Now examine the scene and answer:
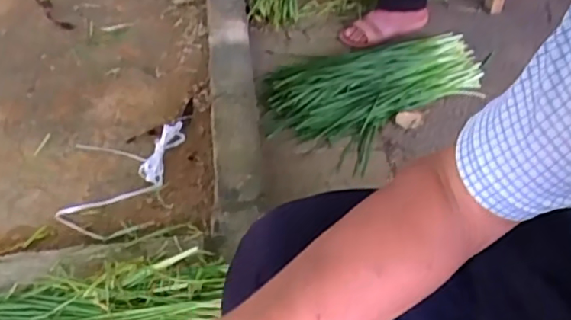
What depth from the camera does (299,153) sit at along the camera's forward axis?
1.133 meters

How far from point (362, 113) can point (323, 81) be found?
11.0cm

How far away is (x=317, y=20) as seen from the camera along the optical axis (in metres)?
1.408

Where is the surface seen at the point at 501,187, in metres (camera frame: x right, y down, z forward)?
(0.130, 0.016, 0.347)

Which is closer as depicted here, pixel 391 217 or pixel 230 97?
pixel 391 217

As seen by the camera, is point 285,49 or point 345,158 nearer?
point 345,158

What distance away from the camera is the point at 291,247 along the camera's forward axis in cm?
45.2

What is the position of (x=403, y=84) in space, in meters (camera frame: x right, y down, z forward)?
(0.243, -0.157, 1.189)

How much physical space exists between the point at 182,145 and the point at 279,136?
0.217 metres

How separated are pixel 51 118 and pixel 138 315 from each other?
1.644 ft

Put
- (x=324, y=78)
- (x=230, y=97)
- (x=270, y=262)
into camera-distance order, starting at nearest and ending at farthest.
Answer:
(x=270, y=262), (x=230, y=97), (x=324, y=78)

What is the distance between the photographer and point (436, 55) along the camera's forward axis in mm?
1221

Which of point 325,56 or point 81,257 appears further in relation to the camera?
point 325,56

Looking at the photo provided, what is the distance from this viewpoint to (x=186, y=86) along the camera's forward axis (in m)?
1.137

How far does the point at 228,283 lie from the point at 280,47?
973 mm

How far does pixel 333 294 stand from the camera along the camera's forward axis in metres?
0.320

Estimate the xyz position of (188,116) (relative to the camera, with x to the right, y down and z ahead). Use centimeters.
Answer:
(-18.0, -8.0, 106.7)

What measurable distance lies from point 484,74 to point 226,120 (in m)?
0.564

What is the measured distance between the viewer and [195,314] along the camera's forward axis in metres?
0.739

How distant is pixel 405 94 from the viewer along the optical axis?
1.187 meters

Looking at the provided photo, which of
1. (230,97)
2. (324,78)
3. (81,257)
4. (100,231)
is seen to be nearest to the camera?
(81,257)

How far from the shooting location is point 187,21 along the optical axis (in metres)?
1.257

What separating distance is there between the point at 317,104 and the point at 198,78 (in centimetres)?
24.6
